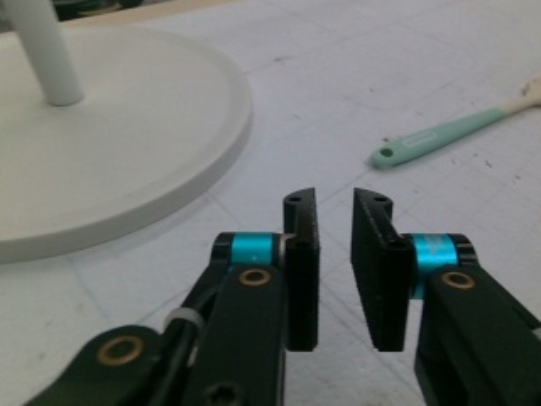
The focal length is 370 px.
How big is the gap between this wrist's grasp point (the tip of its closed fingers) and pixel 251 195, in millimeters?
77

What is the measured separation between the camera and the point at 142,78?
0.24m

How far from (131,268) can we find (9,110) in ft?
0.43

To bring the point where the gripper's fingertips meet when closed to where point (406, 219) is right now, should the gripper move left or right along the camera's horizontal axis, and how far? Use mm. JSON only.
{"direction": "right", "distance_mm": 47}

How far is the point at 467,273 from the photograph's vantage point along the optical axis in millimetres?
68

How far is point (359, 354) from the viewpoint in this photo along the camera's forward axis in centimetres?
12.7

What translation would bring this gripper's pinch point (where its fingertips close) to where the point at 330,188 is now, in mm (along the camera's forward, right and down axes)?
(75, 12, -15)

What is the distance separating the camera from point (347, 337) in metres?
0.13

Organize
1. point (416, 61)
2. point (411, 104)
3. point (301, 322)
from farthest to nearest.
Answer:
point (416, 61)
point (411, 104)
point (301, 322)

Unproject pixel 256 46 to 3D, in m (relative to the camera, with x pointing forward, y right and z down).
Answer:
(0.304, -0.011, -0.129)

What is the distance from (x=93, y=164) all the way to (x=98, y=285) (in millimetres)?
64

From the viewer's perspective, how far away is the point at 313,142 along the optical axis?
213 millimetres

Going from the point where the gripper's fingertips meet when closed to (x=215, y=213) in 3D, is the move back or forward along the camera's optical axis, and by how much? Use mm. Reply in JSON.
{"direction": "forward", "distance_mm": 61}

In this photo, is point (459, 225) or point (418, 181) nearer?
point (459, 225)

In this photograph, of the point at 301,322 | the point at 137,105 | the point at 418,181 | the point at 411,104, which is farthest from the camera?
the point at 411,104

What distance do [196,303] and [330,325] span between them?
0.258 ft

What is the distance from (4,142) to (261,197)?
0.433 feet

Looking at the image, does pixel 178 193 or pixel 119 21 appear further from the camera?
pixel 119 21

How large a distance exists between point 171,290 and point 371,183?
110 millimetres

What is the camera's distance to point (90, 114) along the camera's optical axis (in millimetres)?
212

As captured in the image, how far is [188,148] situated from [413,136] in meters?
0.13

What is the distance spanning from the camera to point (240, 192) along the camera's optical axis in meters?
0.18

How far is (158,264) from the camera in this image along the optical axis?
15.4cm

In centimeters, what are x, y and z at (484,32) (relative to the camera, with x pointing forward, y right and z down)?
(34.4, 21.1, -16.8)

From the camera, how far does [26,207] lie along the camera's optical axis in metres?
0.16

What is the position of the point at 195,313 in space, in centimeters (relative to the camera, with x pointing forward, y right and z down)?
(6.7, -1.3, 2.0)

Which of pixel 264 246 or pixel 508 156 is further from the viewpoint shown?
pixel 508 156
